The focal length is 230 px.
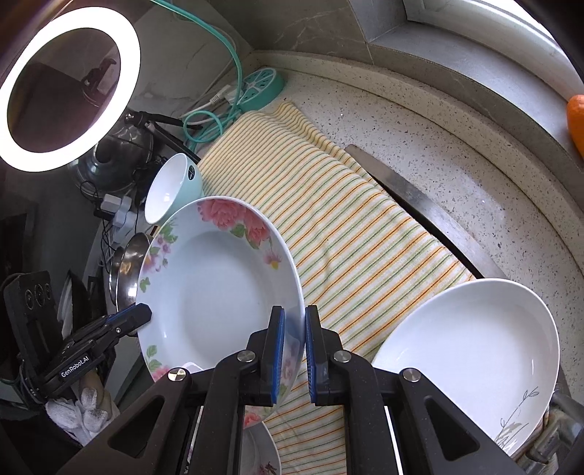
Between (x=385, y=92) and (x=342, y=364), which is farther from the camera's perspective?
(x=385, y=92)

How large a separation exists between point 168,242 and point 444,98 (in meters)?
0.317

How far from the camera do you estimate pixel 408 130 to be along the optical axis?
8.64 inches

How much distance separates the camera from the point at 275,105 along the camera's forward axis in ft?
1.107

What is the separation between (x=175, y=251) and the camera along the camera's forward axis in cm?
18.6

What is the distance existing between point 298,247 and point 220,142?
232mm

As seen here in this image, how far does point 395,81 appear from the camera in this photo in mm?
193

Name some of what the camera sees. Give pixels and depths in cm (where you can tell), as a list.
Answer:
- ring light [69,87]
- grey plant motif [508,431]
- striped cloth [357,234]: 19.4 cm

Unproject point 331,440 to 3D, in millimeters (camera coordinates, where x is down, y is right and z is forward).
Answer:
(173, 35, 154)

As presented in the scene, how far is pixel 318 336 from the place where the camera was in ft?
0.306

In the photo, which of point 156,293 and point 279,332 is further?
point 156,293

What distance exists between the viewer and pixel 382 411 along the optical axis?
49 mm

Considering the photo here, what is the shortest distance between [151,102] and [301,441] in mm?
641

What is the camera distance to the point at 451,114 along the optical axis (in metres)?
0.165

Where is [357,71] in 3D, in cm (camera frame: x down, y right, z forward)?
(-25.2, 8.9, 22.7)

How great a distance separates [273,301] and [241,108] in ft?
1.240

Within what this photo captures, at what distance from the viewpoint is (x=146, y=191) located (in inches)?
19.16

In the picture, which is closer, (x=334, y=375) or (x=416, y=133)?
(x=334, y=375)
